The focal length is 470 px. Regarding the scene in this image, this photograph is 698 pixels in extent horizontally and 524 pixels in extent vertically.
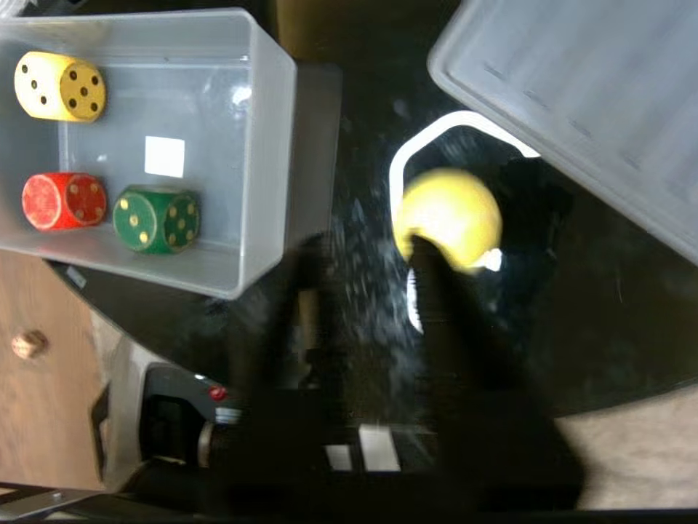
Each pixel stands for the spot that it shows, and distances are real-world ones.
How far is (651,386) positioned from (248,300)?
0.968 feet

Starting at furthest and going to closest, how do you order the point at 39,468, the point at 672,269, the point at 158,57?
1. the point at 39,468
2. the point at 158,57
3. the point at 672,269

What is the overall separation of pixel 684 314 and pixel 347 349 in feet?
0.729

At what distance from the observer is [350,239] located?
354mm

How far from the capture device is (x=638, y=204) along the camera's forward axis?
11.15 inches

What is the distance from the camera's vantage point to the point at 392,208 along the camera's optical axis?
340mm

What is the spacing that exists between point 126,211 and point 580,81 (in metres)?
0.323

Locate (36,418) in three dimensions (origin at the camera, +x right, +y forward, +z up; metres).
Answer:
(-0.826, 1.184, -0.412)

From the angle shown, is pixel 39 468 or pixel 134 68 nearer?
pixel 134 68

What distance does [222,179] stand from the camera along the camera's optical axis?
0.377m

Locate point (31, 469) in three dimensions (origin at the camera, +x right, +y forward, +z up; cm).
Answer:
(-87.7, 123.3, -57.3)

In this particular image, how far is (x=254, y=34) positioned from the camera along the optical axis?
0.269 meters

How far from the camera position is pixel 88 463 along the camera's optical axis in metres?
1.165

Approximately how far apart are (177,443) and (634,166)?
719 mm

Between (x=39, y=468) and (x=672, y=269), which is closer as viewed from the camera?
(x=672, y=269)

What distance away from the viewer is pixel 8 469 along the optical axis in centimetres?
127.5

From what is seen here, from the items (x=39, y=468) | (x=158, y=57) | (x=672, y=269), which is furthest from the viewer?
(x=39, y=468)

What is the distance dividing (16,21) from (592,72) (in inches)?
15.21

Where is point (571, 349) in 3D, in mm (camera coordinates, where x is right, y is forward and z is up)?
(148, 319, -58)

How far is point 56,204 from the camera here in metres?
0.375

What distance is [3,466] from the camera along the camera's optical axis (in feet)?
4.195

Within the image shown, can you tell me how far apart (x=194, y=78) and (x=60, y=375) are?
1.044 m
